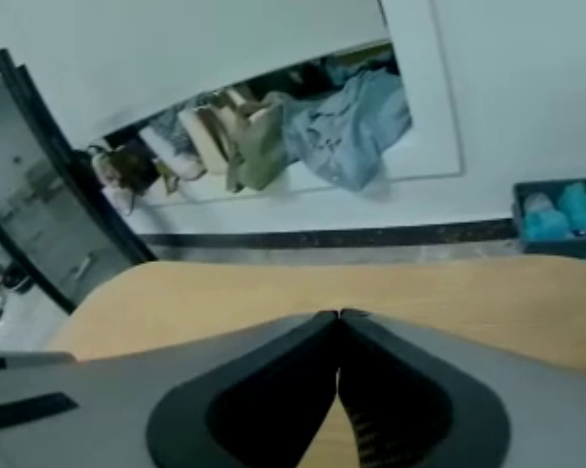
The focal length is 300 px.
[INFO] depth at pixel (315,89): 112.9 cm
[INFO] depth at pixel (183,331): 44.9 cm
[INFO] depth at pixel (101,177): 145.8 cm
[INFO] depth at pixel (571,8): 30.7 cm
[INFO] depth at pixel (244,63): 86.7 cm
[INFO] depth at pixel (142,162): 121.2 cm
